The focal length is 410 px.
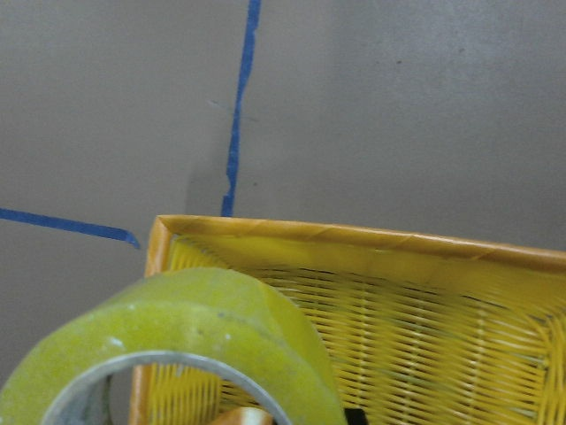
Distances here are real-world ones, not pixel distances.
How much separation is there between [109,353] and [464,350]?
23.2 cm

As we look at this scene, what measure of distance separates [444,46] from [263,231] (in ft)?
0.594

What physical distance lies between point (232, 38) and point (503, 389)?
0.317m

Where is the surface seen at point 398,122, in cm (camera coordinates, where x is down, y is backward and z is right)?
(-6.3, -29.1, 8.1)

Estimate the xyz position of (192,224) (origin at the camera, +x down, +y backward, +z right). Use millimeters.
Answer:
(8, -260, -58)

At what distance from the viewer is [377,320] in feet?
0.923

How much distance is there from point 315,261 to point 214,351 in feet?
0.558

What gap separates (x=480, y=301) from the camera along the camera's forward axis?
0.261 meters

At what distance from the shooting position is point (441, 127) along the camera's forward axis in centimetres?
28.3

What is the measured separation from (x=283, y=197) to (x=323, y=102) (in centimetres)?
7.7

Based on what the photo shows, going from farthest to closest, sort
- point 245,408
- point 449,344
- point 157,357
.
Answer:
point 245,408 > point 449,344 > point 157,357

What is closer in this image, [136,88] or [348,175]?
[348,175]

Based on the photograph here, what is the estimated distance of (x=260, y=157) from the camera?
1.046 ft

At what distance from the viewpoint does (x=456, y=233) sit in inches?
10.97

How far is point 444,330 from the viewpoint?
0.883 feet

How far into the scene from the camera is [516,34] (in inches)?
10.70

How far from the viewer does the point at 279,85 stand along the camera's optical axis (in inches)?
12.44

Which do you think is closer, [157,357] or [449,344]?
[157,357]

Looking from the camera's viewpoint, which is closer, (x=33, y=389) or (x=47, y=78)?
(x=33, y=389)

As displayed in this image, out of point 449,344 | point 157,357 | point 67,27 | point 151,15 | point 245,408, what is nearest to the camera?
point 157,357

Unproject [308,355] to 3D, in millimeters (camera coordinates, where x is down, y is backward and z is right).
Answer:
(41, -116, 7)

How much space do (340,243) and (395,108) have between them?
0.119 meters

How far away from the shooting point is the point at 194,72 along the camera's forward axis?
0.336 metres
